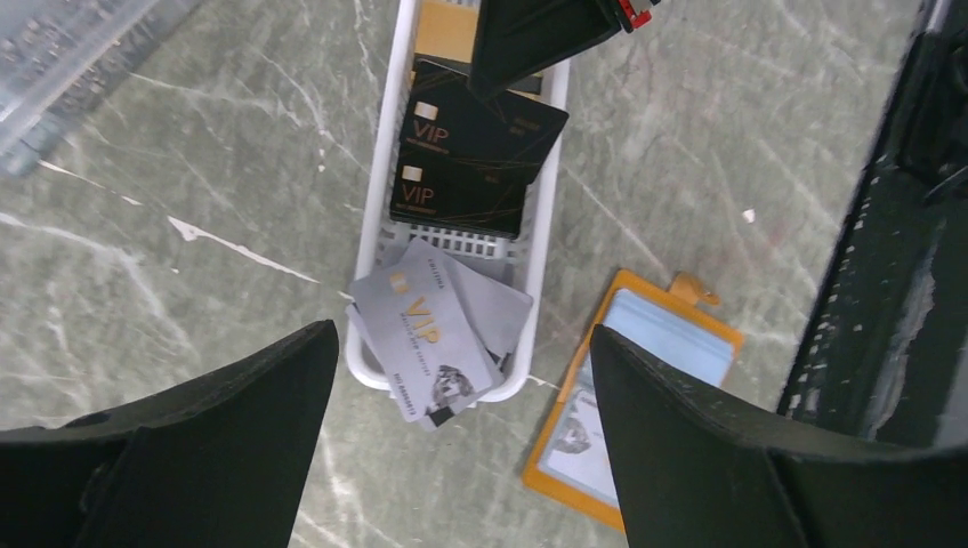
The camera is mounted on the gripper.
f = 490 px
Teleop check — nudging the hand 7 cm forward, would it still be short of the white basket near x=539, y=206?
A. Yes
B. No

A

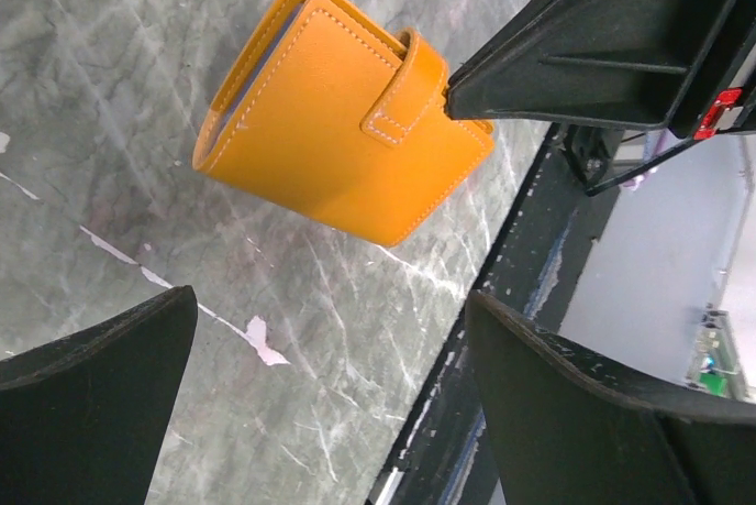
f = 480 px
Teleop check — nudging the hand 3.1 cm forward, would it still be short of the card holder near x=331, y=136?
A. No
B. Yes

B

